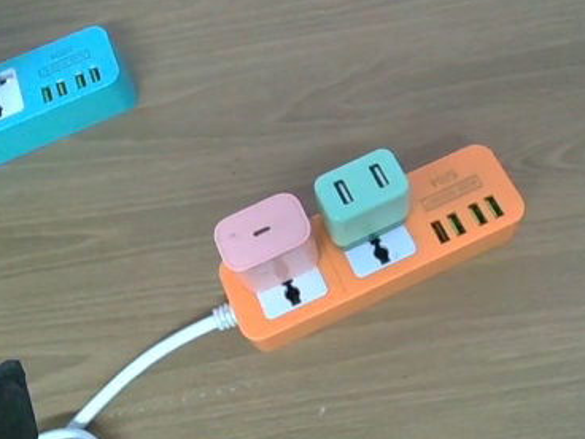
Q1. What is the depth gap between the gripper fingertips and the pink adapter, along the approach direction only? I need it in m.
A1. 0.171m

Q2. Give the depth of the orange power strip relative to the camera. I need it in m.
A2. 0.321m

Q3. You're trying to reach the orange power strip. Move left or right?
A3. Right

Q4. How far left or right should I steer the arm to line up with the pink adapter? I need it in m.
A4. Left by 0.023m

